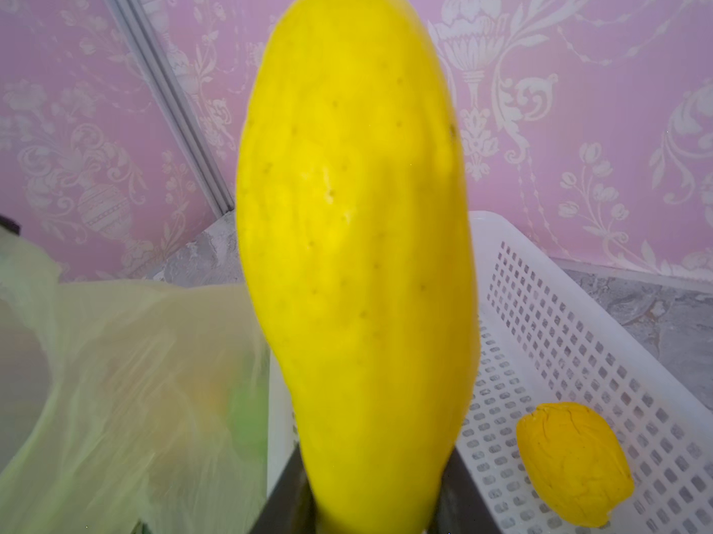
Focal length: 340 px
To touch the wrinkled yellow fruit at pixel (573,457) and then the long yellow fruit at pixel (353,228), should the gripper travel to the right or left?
left
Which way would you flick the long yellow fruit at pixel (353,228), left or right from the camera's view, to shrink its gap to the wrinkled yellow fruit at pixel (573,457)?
right
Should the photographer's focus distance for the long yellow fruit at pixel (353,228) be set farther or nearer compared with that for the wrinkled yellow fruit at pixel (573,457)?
nearer
